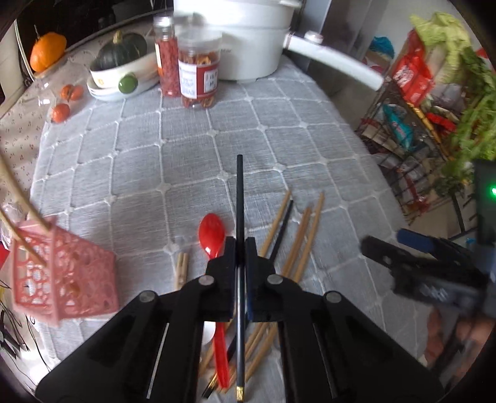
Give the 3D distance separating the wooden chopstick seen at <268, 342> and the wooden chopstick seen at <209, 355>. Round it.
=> 0.06 m.
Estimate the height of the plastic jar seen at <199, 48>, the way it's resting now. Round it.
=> 0.12 m.
